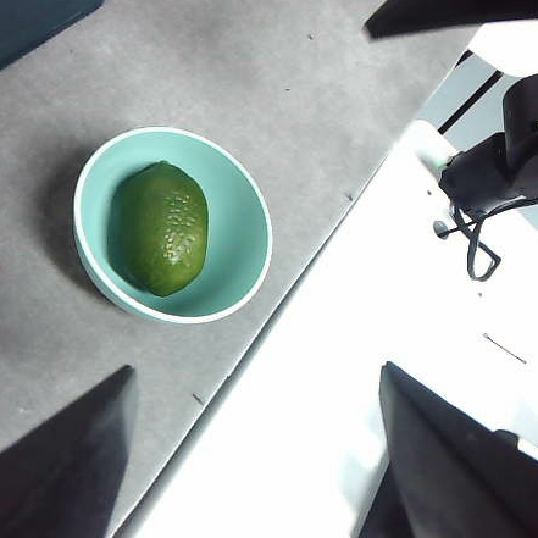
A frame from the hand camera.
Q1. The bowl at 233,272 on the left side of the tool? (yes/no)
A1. yes

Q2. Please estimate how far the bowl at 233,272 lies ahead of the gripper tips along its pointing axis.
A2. 21.4 cm

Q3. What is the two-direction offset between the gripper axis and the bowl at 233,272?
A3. left by 1.8 cm / down by 6.6 cm

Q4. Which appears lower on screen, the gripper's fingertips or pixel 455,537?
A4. pixel 455,537

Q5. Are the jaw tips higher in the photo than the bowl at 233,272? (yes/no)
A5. no

